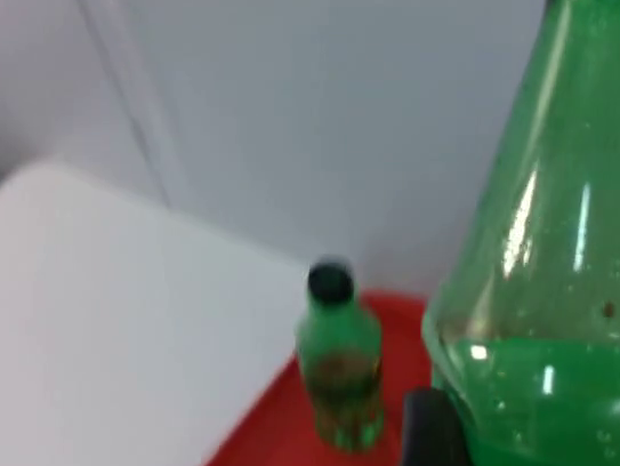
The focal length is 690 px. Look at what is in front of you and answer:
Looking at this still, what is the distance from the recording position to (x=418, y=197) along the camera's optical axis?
55.1 centimetres

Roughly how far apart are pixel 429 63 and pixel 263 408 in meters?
0.35

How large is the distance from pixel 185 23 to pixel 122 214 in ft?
1.13

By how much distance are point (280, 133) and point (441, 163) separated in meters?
0.15

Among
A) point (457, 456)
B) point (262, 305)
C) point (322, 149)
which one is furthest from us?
point (262, 305)

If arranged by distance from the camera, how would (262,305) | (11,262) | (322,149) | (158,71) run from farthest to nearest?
(11,262), (262,305), (158,71), (322,149)

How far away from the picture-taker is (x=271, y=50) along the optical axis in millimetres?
511

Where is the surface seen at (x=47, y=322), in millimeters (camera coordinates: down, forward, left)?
(94, 738, 274)

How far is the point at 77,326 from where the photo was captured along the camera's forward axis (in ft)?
2.40

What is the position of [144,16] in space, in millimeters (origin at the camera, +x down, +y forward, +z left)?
(-171, 559, 130)

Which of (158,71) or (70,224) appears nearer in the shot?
(158,71)

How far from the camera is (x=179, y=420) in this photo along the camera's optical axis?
0.65m

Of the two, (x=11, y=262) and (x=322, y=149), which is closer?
(x=322, y=149)

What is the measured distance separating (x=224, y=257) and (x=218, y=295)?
51 millimetres

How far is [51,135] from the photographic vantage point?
829 millimetres

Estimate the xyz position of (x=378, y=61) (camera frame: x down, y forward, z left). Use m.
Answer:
(-0.114, 0.464, -0.045)

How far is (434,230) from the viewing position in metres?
0.57

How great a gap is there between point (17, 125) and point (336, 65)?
1.729 ft

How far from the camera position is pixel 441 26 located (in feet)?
1.37

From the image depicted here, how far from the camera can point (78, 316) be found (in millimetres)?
737

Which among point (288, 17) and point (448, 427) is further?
point (288, 17)

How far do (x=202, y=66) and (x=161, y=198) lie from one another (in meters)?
0.27

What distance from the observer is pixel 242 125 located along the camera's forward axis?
0.60 m
